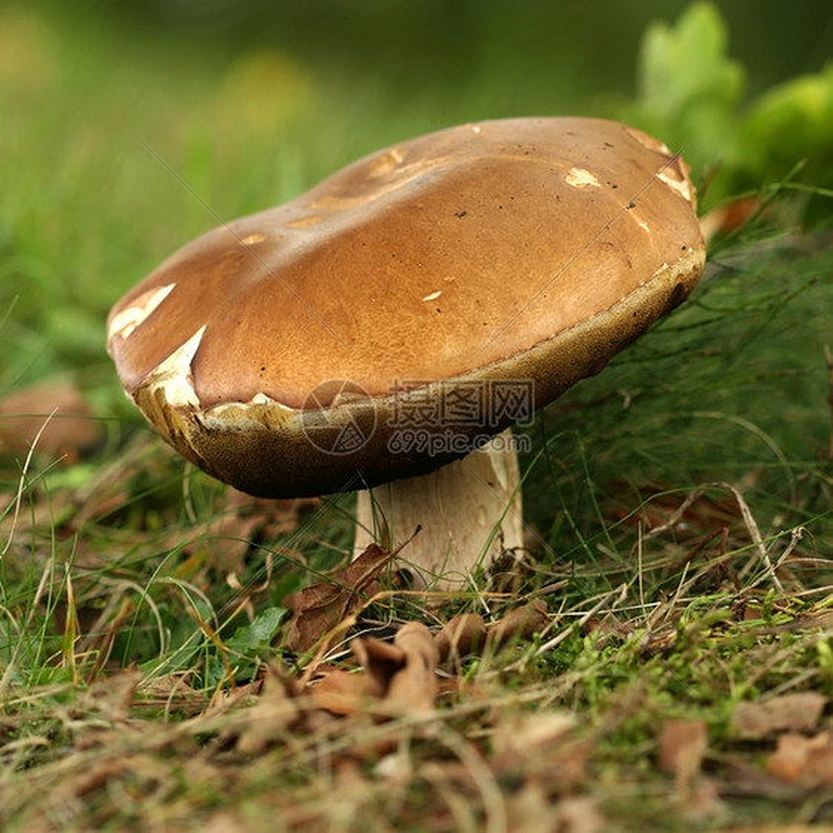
how long is the thing, the mushroom located at (x=414, y=323)
(Unit: cm) 12.8 centimeters.
Could you check which is nearer to the camera, the mushroom stem located at (x=448, y=516) or the white spot on mushroom cap located at (x=178, y=374)? The white spot on mushroom cap.
Measure the straight-line distance from the white spot on mushroom cap located at (x=178, y=374) to the fallen oak leaf located at (x=334, y=598). (Unit: cm) 6.6 centimeters.
